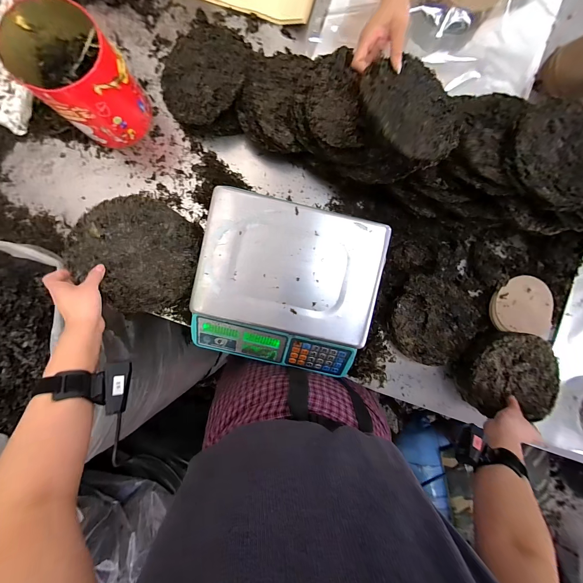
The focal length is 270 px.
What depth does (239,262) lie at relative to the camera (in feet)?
1.588

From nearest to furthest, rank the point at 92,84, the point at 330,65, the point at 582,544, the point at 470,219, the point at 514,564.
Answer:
the point at 514,564
the point at 92,84
the point at 330,65
the point at 470,219
the point at 582,544

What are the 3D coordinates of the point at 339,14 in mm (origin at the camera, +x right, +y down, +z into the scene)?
(111, -637, 615)

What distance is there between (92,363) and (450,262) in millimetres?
726

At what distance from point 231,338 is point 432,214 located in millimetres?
522

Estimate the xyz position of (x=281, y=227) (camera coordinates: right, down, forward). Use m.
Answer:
(-0.017, -0.115, 0.480)

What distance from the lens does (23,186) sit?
24.60 inches

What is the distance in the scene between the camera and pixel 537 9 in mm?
654

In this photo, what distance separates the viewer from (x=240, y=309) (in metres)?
0.489

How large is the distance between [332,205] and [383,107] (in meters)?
0.246

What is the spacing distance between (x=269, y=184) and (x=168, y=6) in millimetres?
473

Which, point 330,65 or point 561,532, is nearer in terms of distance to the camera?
point 330,65

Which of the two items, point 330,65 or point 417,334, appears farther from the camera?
point 417,334

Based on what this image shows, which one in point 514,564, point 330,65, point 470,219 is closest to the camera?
point 514,564

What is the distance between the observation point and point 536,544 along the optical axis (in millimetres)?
325

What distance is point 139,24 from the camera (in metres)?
0.627

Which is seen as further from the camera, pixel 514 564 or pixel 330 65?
pixel 330 65

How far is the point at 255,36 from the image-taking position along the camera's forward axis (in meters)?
0.638

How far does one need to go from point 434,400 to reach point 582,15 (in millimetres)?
993

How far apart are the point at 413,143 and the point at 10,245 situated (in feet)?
2.510

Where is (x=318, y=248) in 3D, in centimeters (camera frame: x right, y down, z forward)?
(4.9, -7.7, 48.5)

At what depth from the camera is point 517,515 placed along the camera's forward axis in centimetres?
35.9

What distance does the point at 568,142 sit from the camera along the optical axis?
479 mm
